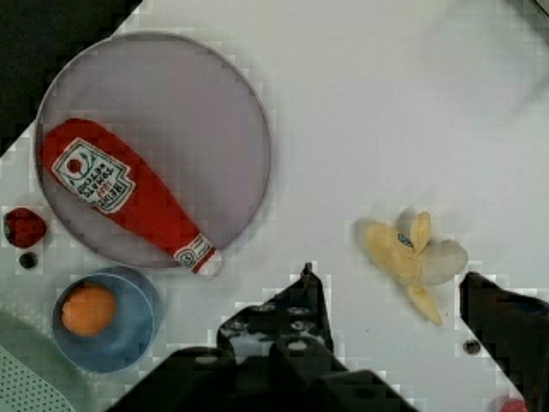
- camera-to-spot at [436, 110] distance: 59.1 centimetres
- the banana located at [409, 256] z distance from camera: 57.5 centimetres
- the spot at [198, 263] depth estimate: 54.2 centimetres
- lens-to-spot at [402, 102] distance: 59.1 centimetres
